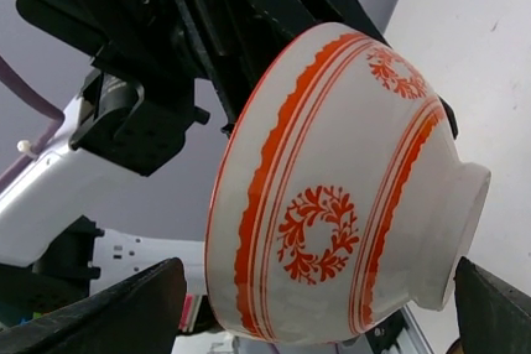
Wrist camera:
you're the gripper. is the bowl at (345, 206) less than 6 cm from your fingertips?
yes
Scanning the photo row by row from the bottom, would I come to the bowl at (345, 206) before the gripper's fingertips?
no
